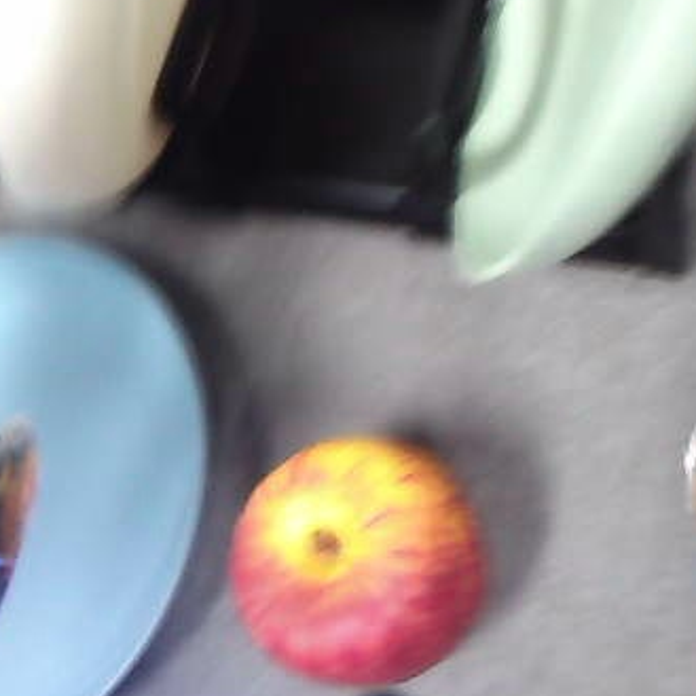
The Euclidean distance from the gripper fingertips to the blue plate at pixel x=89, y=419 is 10.5 in.
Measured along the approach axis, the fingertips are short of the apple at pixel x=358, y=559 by 3.9 in.
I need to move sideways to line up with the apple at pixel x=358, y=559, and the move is 0.1 in left.
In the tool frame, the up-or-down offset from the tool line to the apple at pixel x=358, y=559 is 3.8 in down.
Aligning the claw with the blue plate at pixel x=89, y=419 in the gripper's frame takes 4.3 in left and 4.7 in down.
